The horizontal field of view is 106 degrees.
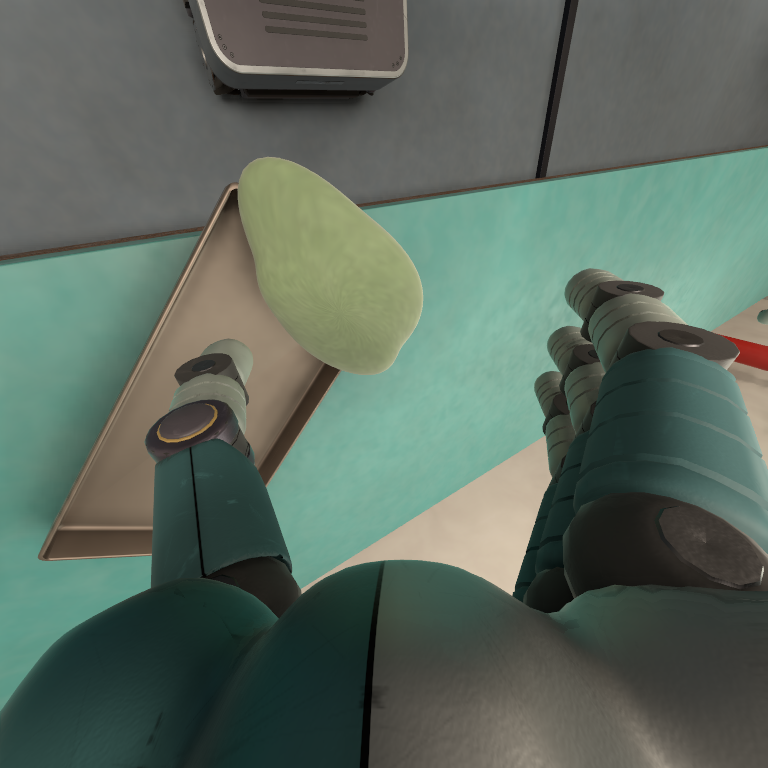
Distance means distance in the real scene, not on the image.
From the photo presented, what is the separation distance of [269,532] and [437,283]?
48.9 centimetres

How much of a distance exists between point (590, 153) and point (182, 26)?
80.88 inches

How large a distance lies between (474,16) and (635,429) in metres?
1.778

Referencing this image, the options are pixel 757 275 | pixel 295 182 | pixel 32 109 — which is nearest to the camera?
pixel 295 182

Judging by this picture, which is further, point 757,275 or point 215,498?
point 757,275

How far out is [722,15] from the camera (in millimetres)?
1713

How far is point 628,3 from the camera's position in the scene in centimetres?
137.9

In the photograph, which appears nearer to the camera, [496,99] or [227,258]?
[227,258]

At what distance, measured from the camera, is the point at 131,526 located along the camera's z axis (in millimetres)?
428

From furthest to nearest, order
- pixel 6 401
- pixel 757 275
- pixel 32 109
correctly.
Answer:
pixel 757 275 → pixel 32 109 → pixel 6 401

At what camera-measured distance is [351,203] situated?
27.7 cm

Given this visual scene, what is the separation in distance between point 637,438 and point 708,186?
51.04 inches

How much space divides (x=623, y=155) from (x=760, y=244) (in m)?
1.026

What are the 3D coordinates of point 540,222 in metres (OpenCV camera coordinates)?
(0.308, -0.318, 0.560)

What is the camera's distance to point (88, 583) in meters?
0.443

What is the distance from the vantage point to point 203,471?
0.102 meters

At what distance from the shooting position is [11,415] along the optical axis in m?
0.307

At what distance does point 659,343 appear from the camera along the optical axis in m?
0.093

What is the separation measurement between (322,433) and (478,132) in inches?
61.87

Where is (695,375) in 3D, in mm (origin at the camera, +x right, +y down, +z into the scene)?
(84, -2, 77)

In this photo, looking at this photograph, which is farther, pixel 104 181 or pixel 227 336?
pixel 104 181

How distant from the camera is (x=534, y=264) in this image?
608 millimetres

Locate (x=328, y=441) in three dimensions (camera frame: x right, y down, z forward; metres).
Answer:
(-0.108, 0.112, 0.552)
